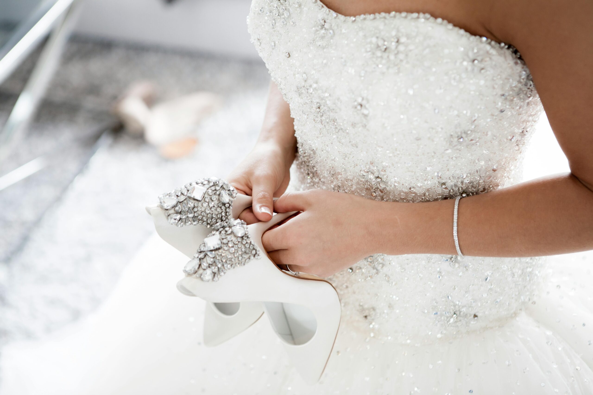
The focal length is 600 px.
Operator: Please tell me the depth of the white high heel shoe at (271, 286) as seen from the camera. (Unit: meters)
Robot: 0.619 meters.
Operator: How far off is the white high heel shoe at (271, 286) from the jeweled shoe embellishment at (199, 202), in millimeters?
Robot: 114 millimeters.
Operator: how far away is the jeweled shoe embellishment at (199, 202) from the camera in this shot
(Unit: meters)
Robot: 0.610 meters.
